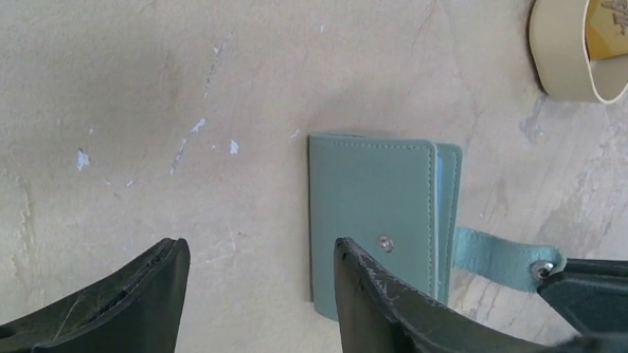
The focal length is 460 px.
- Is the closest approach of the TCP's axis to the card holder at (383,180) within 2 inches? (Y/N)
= N
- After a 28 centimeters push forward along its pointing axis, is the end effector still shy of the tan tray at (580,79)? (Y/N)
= N
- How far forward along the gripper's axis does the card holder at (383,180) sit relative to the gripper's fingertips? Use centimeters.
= 6.4
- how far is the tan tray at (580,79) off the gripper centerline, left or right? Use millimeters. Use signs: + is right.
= +225
